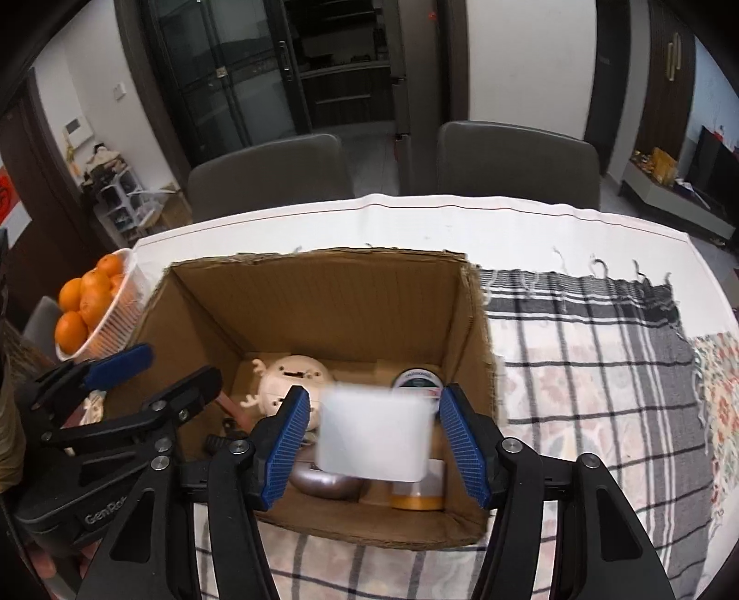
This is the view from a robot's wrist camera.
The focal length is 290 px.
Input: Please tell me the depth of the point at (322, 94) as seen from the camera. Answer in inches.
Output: Close to 90.9 in.
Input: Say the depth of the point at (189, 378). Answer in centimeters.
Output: The camera is 11.5 cm from the point at (189, 378).
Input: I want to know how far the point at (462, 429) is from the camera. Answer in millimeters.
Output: 84 mm from the camera.
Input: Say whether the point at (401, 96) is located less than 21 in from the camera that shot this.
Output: Nope.
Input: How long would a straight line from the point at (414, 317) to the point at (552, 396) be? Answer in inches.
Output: ~6.9 in
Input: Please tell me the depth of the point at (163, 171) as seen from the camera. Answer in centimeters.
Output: The depth is 114.5 cm.
